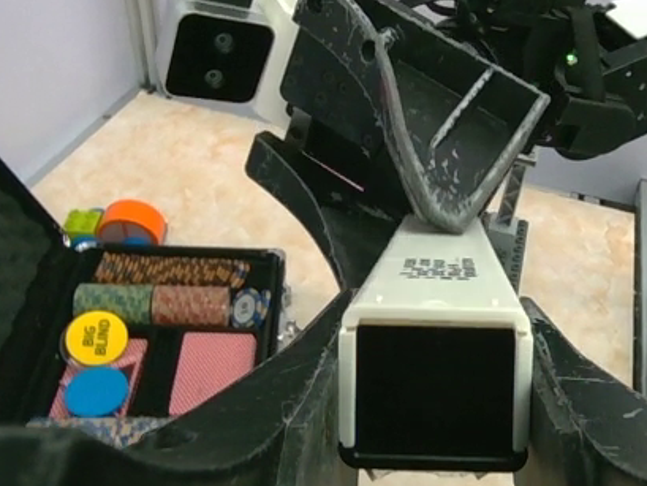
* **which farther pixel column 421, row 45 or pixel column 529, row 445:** pixel column 421, row 45
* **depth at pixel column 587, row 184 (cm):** 92.9
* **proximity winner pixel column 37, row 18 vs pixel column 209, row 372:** pixel column 209, row 372
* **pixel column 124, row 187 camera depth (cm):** 86.0
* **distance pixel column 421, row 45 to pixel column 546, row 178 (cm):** 75.3
